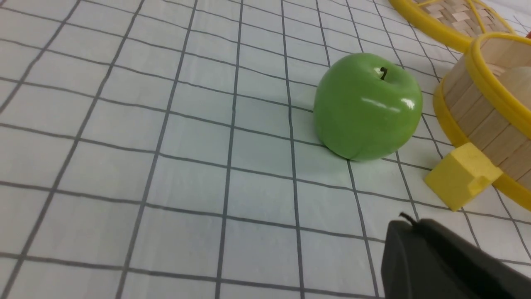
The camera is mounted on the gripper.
In reality, the apple at column 367, row 106 is 77 millimeters wide.
The distance from the camera to the apple at column 367, row 106 is 254 millimeters.
